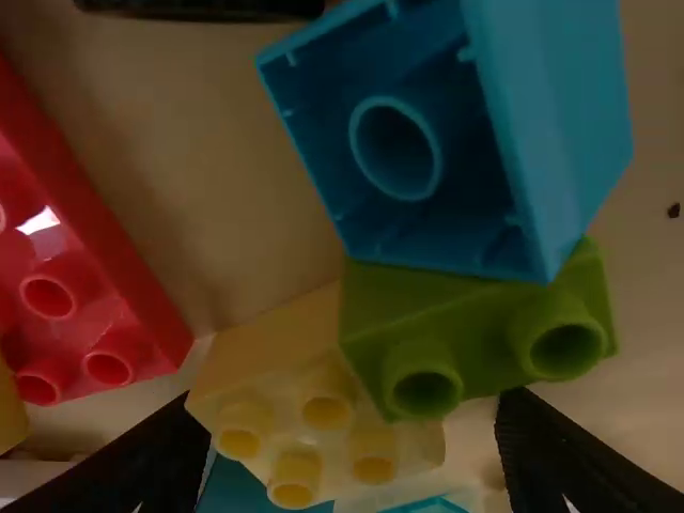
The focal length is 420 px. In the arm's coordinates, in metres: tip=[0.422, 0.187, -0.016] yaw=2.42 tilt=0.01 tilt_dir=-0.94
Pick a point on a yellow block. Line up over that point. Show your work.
Yellow block: at (274, 358)
Where the gripper would land: (353, 411)
Error right in the picture ≈ -0.012 m
Error up in the picture ≈ 0.030 m
Picture right, in the arm's axes = (cos(yaw), sin(yaw)) = (cos(2.42), sin(2.42)) = (-0.751, 0.661)
Picture up, in the arm's axes = (-sin(yaw), cos(yaw)) = (-0.661, -0.751)
Move = error right * picture right + error up * picture up = -0.012 * (-0.751, 0.661) + 0.030 * (-0.661, -0.751) = (-0.011, -0.030) m
Target = tip + move = (0.422, 0.187) + (-0.011, -0.030) = (0.411, 0.157) m
Distance to move = sqrt((-0.011)^2 + (-0.030)^2) = 0.032 m
Lined up already (within 0.02 m)? 0.032 >= 0.02, so no
